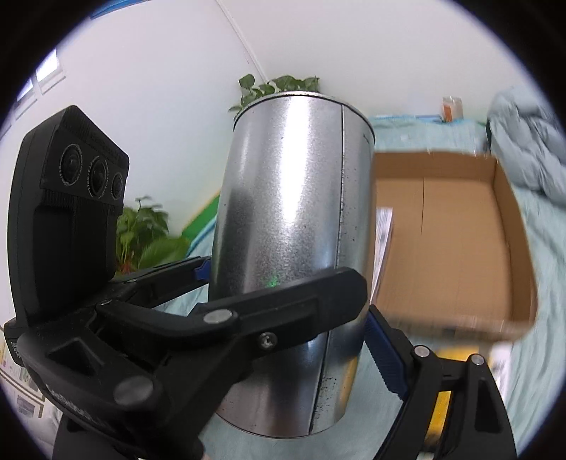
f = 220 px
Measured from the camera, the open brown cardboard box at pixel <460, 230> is 11 inches away.
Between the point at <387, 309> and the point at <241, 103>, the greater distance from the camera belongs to the point at <241, 103>.
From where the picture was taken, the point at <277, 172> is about 3 inches away.
